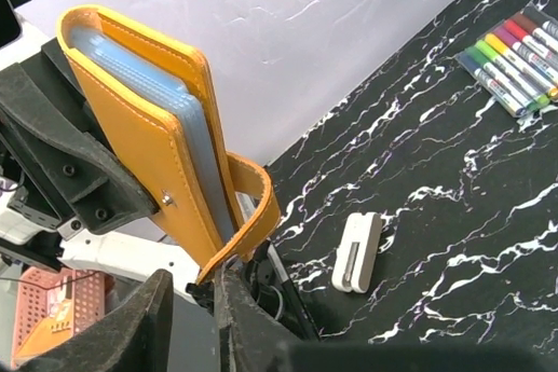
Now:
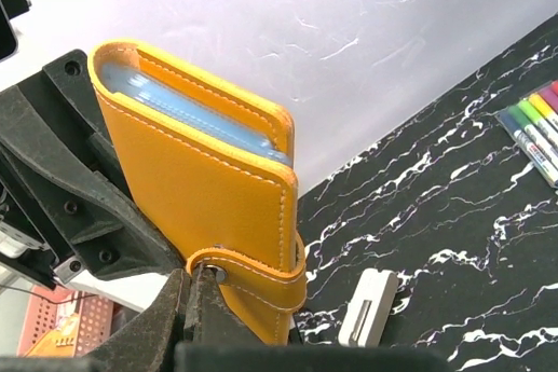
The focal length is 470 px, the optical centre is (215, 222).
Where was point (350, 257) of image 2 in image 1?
[333, 206]
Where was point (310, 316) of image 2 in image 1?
[301, 266]
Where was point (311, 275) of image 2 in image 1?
[297, 229]
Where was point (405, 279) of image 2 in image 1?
[388, 219]
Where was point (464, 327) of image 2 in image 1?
[447, 254]
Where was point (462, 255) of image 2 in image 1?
[438, 189]
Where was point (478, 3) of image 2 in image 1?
out of view
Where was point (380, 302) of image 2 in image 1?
[367, 243]
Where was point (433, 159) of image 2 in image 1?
[401, 105]
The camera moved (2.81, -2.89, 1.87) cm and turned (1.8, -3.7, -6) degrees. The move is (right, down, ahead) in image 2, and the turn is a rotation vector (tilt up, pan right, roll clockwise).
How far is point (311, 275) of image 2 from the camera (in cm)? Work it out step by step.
Match in image 1: (297, 229)
Lens distortion: small
With the camera's turn undone = (297, 229) rotated by (-1.8, 3.7, 6) degrees = (327, 254)
Disparity in y = 254 - 275 = -21 px
Pixels from centre = 254 - 222 = 32 px
Depth = (focal length * move down - pixels from centre * move ahead) / disparity = (470 * (-2.89) - 32 * 1.87) / (-21) = (-1358.3 - 59.84) / (-21) = -1418.14 / (-21) = 67.5 cm
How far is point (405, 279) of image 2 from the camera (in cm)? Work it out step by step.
Match in image 1: (388, 219)
Lens distortion: small
With the camera's turn undone = (388, 219) rotated by (-1.8, 3.7, 6) degrees = (422, 254)
Disparity in y = 254 - 279 = -25 px
Pixels from centre = 254 - 222 = 32 px
Depth = (focal length * move down - pixels from centre * move ahead) / disparity = (470 * (-2.89) - 32 * 1.87) / (-25) = (-1358.3 - 59.84) / (-25) = -1418.14 / (-25) = 56.7 cm
